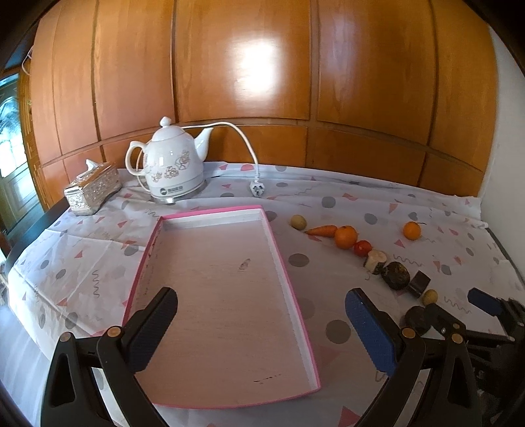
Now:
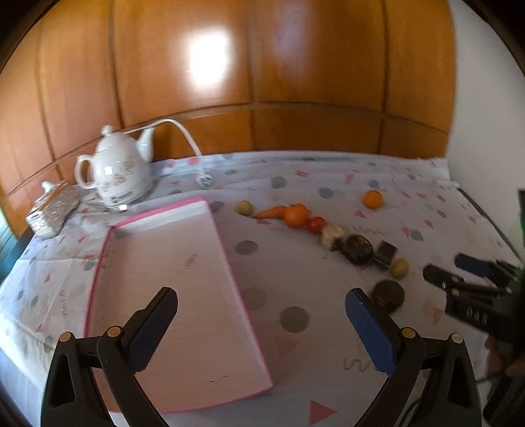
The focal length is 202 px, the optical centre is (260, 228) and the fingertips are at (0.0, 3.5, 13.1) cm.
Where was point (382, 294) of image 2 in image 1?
[414, 319]
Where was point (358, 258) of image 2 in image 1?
[397, 283]
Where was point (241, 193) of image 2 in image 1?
[293, 207]
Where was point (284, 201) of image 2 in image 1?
[334, 221]
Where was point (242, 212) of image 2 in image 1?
[296, 225]
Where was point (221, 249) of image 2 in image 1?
[278, 258]
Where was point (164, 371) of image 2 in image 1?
[203, 368]
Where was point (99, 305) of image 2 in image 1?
[141, 293]
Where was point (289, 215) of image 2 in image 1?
[339, 236]
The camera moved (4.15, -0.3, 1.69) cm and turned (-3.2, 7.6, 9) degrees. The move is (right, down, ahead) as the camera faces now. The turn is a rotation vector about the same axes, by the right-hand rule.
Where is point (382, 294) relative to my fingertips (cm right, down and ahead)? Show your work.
Match in image 1: (414, 319)
Lens distortion: too large to triangulate
Depth by eye ~ 18.4 cm
Right of the camera ~ 13.5 cm
Down from the camera ~ 7.3 cm
From the fingertips = (right, down, depth) - fingertips = (13.5, 7.3, 18.4) - (0.0, 3.5, 13.1) = (13.5, 3.8, 5.3) cm
Would the fingertips close on that exact spot? no
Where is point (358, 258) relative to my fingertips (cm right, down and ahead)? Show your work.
Match in image 1: (397, 283)
Lens distortion: too large to triangulate
Depth by eye ~ 24.0 cm
Right of the camera ~ 12.8 cm
Down from the camera ~ 3.8 cm
From the fingertips = (right, down, depth) - fingertips = (12.8, 3.8, 24.0) - (0.0, 3.5, 13.1) = (12.8, 0.3, 10.9) cm
Would the fingertips close on that exact spot? no
